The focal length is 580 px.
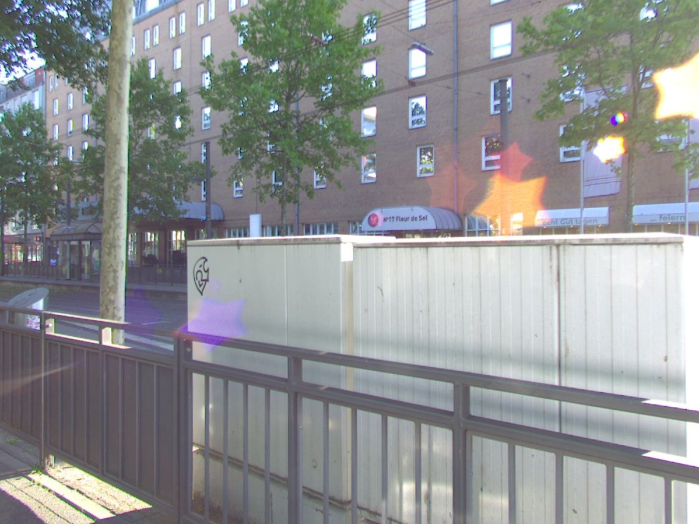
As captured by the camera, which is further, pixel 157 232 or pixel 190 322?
pixel 157 232

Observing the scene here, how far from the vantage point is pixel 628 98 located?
13502mm

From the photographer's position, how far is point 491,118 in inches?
1198

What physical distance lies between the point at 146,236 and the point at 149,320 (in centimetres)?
3750

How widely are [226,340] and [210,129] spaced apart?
3599 cm

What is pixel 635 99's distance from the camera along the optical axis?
14.0 meters

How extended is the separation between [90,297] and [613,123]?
67.7 ft

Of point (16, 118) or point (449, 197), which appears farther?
point (16, 118)

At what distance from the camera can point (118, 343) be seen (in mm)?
9253

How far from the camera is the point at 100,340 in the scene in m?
9.57

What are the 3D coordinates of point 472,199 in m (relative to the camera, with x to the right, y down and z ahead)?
(6.33, -3.20, 31.02)

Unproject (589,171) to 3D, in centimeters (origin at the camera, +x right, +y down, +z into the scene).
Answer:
(905, -338, 2308)

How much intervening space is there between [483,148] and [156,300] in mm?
18322

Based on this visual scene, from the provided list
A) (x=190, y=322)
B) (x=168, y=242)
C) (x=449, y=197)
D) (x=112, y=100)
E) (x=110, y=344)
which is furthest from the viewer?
(x=168, y=242)

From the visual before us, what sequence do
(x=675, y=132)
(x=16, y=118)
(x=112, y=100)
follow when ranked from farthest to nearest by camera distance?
(x=16, y=118)
(x=675, y=132)
(x=112, y=100)

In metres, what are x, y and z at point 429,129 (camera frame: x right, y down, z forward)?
(4.37, -7.11, 32.51)

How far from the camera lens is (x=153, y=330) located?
42.0ft

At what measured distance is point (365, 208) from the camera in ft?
116

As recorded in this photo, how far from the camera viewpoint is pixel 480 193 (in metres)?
30.8

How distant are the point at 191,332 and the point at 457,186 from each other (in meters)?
21.9

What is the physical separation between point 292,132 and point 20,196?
84.6ft

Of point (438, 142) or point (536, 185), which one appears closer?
point (536, 185)

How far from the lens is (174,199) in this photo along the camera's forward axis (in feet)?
95.9
